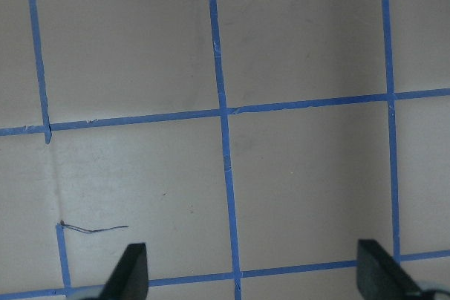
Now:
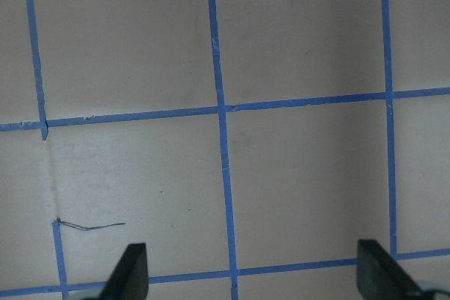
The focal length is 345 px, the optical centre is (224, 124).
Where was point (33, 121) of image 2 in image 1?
[36, 125]
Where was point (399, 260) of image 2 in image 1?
[402, 261]
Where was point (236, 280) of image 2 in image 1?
[239, 282]
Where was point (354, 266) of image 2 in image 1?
[355, 267]
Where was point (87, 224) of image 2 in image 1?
[91, 227]
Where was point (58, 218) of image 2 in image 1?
[61, 221]
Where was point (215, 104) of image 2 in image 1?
[217, 106]
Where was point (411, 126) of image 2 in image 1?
[412, 127]
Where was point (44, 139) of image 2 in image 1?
[47, 142]
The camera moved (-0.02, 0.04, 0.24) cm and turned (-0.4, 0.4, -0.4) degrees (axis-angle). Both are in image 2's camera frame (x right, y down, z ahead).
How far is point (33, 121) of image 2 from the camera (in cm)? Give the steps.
In image 1: (36, 125)
Lens distortion: small
Corrected for the turn = (36, 125) rotated by (0.4, -0.4, 0.4) degrees = (33, 121)
Shift in x = 33 - 33 = 0 px, too small to triangulate
Depth by eye ~ 47.7 cm
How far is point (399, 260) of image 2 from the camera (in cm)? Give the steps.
In image 1: (402, 261)
Lens distortion: small
Corrected for the turn = (402, 261) rotated by (0.4, -0.4, 0.4) degrees = (398, 259)
Shift in x = 398 - 399 = -1 px, too small to triangulate
Depth by eye ~ 51.3 cm
